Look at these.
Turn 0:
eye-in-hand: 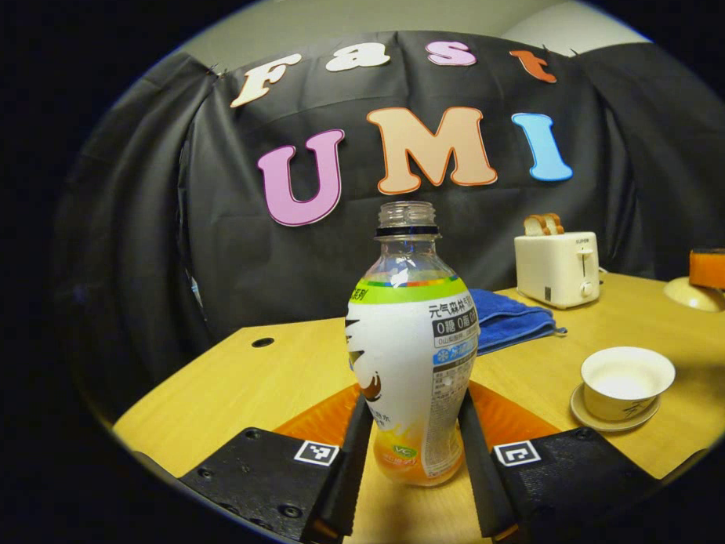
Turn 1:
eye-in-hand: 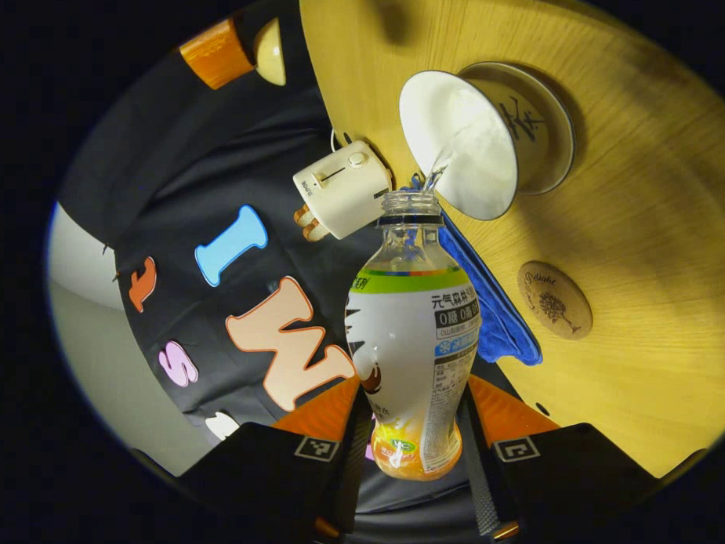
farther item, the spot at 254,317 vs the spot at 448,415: spot at 254,317
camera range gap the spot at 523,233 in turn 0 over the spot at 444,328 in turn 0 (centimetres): 50.9
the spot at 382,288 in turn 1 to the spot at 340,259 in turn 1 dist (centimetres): 60.0
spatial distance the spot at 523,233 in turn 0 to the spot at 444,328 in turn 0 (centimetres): 67.6
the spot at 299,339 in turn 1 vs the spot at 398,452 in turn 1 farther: spot at 299,339 in turn 1
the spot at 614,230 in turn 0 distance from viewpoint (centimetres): 53.3
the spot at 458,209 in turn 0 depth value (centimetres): 62.2
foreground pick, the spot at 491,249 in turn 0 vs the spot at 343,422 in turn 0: spot at 343,422 in turn 0
